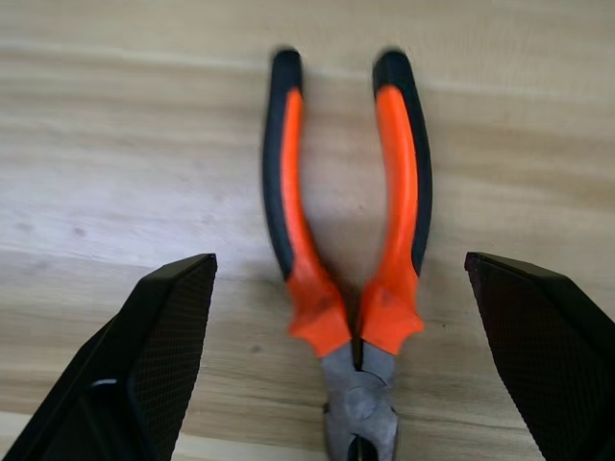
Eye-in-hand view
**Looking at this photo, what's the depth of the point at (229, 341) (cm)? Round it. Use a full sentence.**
The distance between the lens and the point at (229, 341) is 13 cm.

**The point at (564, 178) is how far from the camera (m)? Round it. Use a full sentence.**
Relative to the camera, the point at (564, 178) sits at a depth of 0.14 m.

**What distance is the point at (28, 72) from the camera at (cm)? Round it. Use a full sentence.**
The estimated depth of the point at (28, 72) from the camera is 14 cm.

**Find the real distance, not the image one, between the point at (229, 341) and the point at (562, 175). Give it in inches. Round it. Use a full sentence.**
Taking depth into account, the point at (229, 341) and the point at (562, 175) are 5 in apart.

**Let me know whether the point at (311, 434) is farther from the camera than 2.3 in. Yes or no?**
yes

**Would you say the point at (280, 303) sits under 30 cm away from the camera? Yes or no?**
yes

